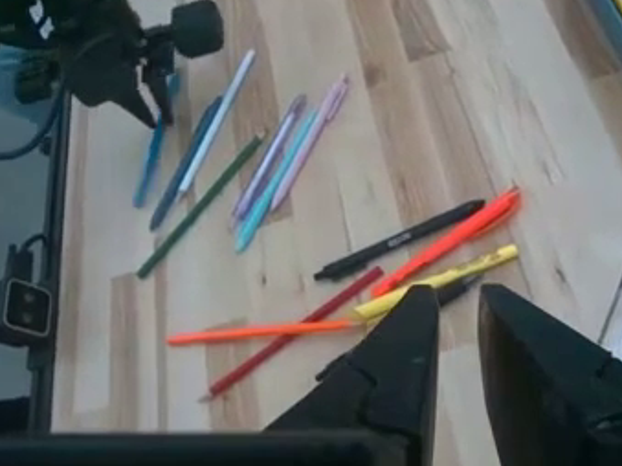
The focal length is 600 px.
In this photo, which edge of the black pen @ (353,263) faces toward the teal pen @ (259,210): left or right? left
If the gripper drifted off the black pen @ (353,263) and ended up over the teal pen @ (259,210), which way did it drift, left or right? left
